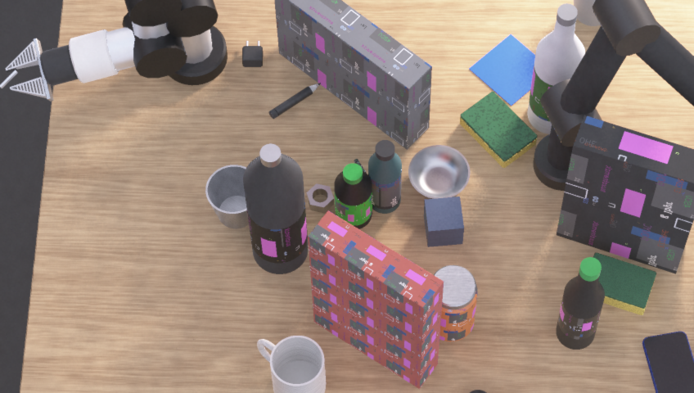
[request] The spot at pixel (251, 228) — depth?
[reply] The spot at pixel (251, 228) appears at a camera distance of 2.81 metres.
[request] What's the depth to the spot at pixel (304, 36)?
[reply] The spot at pixel (304, 36) lies at roughly 2.97 metres from the camera.
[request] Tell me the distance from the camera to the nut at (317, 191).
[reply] The distance between the camera and the nut at (317, 191) comes out to 2.96 metres.
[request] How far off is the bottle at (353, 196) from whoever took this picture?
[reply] The depth of the bottle at (353, 196) is 2.85 metres.
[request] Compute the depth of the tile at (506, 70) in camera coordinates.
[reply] Looking through the camera, the tile at (506, 70) is about 3.07 metres away.
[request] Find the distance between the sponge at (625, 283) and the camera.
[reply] The camera is separated from the sponge at (625, 283) by 2.85 metres.
